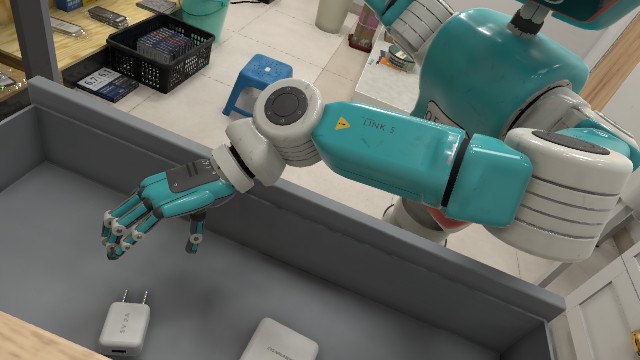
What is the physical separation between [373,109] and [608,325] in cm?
132.2

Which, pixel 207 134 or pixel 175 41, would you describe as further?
pixel 175 41

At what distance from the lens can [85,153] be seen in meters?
0.479

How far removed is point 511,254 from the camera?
177.0 cm

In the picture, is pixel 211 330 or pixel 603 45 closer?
pixel 211 330

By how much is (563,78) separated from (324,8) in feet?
8.736

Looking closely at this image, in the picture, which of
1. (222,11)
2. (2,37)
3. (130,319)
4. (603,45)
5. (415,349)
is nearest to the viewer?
(130,319)

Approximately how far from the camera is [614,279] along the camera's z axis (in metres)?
1.248

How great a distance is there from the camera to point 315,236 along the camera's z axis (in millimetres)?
458

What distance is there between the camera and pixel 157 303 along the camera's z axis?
1.371ft

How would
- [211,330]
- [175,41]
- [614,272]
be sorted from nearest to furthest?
[211,330]
[614,272]
[175,41]

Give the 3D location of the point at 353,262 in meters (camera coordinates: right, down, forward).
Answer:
(0.039, 0.096, 0.467)

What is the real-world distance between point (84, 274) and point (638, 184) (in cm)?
151.2

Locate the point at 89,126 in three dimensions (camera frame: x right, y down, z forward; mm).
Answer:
(-261, -61, 454)

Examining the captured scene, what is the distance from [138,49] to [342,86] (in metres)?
1.134

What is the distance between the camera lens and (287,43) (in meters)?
2.651

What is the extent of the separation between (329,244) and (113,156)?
0.272 meters

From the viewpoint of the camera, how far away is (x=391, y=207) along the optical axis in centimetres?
82.5

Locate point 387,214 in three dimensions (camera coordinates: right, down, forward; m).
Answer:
(0.136, 0.069, 0.806)

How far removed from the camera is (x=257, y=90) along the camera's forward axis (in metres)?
2.132

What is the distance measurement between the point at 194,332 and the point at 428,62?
1.470 feet

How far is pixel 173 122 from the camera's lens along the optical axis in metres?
1.751
